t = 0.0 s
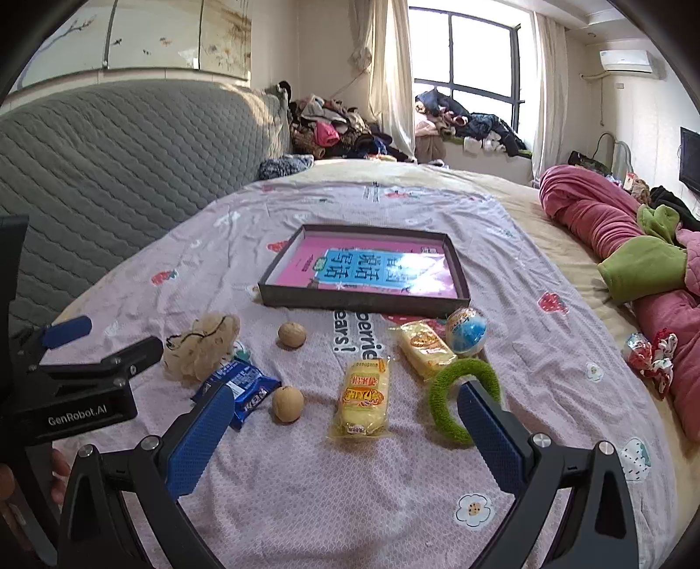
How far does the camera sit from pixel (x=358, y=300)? 0.361 m
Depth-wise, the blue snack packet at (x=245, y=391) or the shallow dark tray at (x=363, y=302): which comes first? the blue snack packet
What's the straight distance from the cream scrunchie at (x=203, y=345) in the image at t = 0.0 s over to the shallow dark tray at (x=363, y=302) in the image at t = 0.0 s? 0.210 m
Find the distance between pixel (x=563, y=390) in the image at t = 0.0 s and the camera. 0.229 m
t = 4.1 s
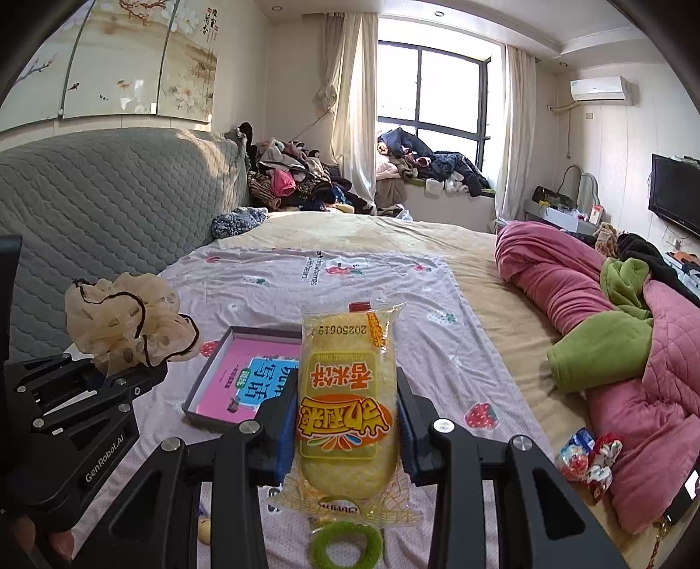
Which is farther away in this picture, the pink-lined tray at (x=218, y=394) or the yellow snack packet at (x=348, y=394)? the pink-lined tray
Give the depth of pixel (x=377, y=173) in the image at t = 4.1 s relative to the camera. 2.379 m
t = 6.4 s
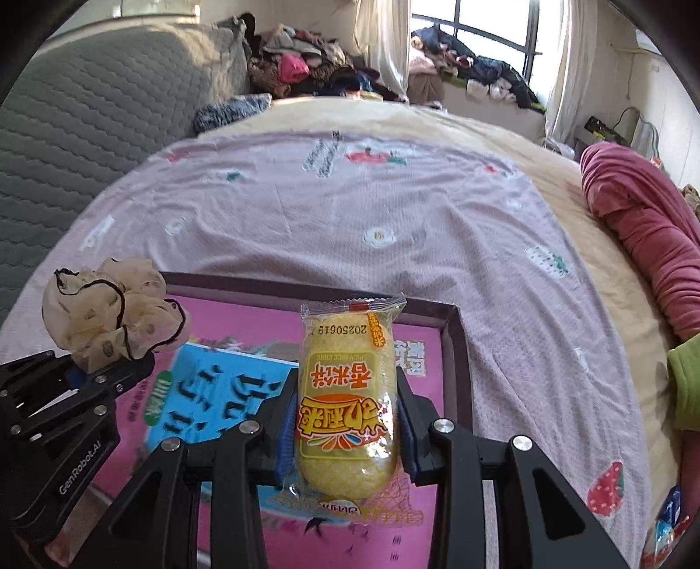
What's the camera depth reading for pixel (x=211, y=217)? 0.309 m
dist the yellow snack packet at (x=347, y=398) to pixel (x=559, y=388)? 0.220 m
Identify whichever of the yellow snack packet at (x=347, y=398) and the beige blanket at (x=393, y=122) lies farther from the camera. the beige blanket
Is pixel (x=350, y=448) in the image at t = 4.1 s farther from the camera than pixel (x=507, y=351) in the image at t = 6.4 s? no
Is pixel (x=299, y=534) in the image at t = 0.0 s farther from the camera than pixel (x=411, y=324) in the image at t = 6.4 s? no
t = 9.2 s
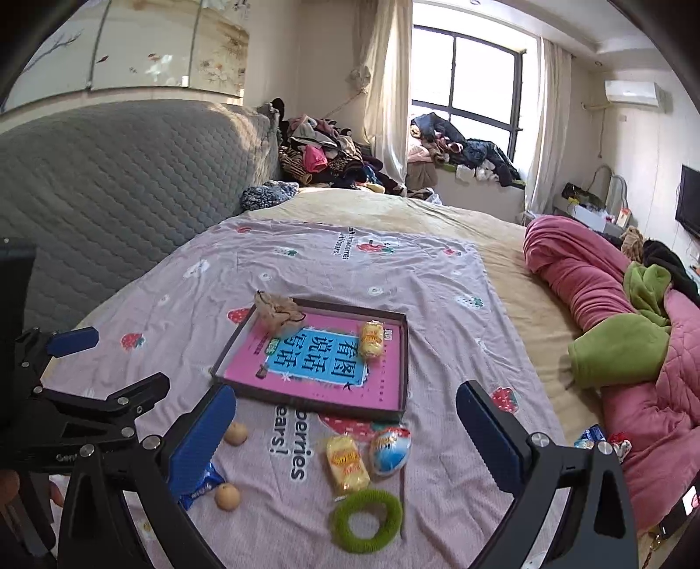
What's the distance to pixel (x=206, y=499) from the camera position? 0.230 m
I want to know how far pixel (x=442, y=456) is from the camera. 0.309 m
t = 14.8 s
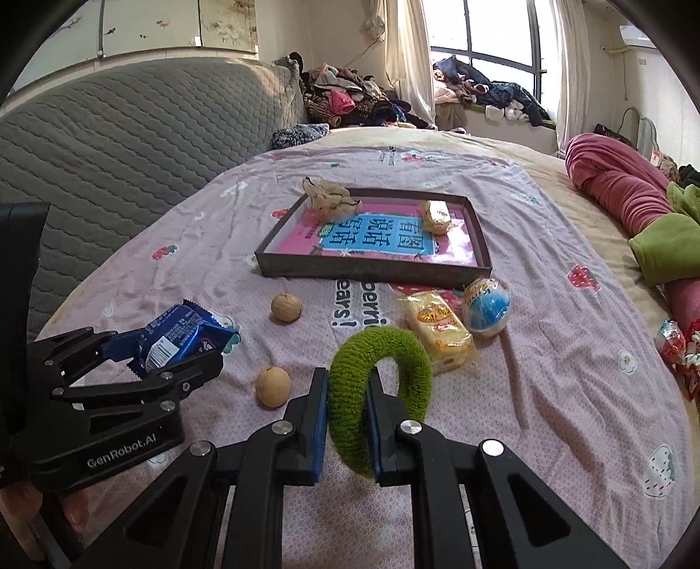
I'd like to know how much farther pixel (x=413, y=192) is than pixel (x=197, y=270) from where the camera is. 0.091 m
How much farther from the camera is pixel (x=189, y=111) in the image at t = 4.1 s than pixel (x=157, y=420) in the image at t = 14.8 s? 0.992 m
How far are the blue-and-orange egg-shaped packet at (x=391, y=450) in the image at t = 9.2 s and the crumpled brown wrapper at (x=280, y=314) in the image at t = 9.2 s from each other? 0.305 m
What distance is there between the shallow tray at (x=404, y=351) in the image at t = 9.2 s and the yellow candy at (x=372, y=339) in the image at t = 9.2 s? 0.060 m
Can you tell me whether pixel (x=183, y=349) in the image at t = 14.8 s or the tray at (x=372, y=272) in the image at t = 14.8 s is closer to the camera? pixel (x=183, y=349) in the image at t = 14.8 s
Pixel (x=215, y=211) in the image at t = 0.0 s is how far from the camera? 0.697 m
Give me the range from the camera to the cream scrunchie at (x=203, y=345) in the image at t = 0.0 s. 0.246 m
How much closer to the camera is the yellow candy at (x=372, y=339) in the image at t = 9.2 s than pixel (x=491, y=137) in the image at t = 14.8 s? 1.562 m
